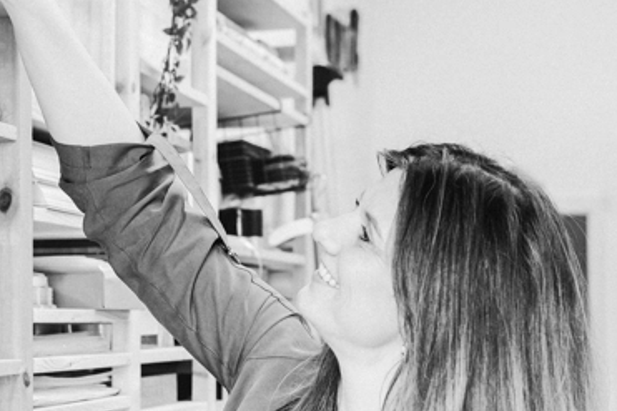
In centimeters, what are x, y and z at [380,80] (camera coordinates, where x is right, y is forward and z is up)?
(36, 632, 63)

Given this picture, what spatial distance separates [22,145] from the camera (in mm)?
1523

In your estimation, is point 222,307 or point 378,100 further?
point 378,100

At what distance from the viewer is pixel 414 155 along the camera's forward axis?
1.46 meters

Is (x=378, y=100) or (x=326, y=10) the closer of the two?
(x=326, y=10)

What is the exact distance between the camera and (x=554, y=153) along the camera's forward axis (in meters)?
6.09

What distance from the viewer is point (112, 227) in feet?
5.05

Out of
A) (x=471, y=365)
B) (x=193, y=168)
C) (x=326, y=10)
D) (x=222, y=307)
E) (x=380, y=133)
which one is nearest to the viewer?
(x=471, y=365)

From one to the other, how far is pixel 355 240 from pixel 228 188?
1.63 meters

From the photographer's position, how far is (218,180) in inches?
115

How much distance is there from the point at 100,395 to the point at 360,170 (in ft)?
12.9

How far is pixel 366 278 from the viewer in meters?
1.40

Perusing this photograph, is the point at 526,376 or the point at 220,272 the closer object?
the point at 526,376

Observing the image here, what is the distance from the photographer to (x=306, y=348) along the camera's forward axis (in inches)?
64.2

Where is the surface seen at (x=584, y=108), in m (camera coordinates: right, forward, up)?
(1.33, 6.09, 0.46)

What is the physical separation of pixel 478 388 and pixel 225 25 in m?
1.75

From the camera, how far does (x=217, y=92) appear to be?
10.0ft

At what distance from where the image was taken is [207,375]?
2.70 m

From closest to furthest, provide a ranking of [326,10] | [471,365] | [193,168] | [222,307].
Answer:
[471,365] → [222,307] → [193,168] → [326,10]

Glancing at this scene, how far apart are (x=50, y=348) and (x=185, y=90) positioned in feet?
2.74

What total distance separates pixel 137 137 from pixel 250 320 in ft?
0.95

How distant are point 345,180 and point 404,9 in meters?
1.35

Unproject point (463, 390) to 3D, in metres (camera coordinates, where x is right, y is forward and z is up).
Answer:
(0.17, 1.34, -0.20)
